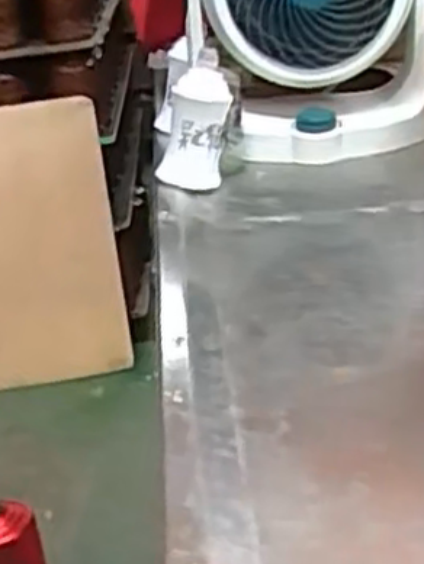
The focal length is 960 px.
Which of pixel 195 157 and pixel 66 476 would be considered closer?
pixel 195 157

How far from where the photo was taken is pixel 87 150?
1.760 metres

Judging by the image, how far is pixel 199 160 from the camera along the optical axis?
867mm

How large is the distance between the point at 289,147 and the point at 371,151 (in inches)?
3.23

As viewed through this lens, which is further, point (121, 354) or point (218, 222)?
point (121, 354)

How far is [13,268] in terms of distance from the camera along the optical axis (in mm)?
1901

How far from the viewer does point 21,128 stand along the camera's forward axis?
1755 mm

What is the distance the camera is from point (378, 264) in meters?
0.694

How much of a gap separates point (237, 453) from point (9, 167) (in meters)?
1.399

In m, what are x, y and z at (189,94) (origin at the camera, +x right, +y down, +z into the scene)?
(-0.019, -0.163, 0.840)

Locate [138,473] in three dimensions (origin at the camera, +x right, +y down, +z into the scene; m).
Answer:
(-0.119, 0.311, 1.561)

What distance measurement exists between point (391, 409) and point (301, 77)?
0.504 m

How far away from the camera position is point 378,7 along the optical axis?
89.9 cm

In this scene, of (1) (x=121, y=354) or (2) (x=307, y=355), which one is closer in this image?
(2) (x=307, y=355)

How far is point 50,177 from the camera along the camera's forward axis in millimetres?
1782

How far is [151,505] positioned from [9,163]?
0.697 m

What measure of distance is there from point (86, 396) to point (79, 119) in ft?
1.814

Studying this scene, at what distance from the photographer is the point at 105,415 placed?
1.852m

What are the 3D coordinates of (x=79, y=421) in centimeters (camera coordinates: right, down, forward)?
(-25.3, 26.6, 183.9)

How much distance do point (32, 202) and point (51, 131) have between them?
0.483 ft

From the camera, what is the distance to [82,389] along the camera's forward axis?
6.364 ft

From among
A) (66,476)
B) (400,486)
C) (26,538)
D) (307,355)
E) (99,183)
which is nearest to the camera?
(400,486)

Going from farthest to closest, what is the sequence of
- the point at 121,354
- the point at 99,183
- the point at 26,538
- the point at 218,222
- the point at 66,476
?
the point at 121,354
the point at 99,183
the point at 66,476
the point at 26,538
the point at 218,222
